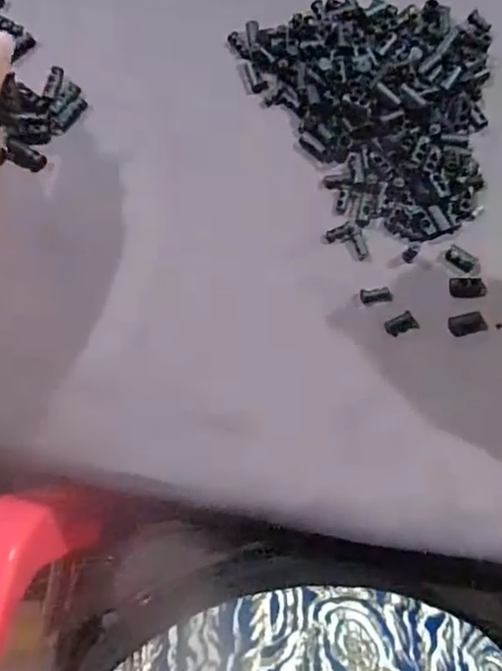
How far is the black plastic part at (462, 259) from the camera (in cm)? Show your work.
Edge pixels: (447, 249), (478, 270)
Real size ≈ 2.3 cm
Size in pixels = √((478 − 447)² + (270 − 249)²) = 37 px
Focal length ≈ 560 px
Depth = focal length × real size ÷ size in pixels = 560 × 2.3 ÷ 37 = 34.8 cm
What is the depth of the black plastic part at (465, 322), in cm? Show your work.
Edge pixels: (448, 329), (484, 320)
Real size ≈ 2.2 cm
Size in pixels = √((484 − 448)² + (329 − 320)²) = 37 px
Depth = focal length × real size ÷ size in pixels = 560 × 2.2 ÷ 37 = 33.3 cm
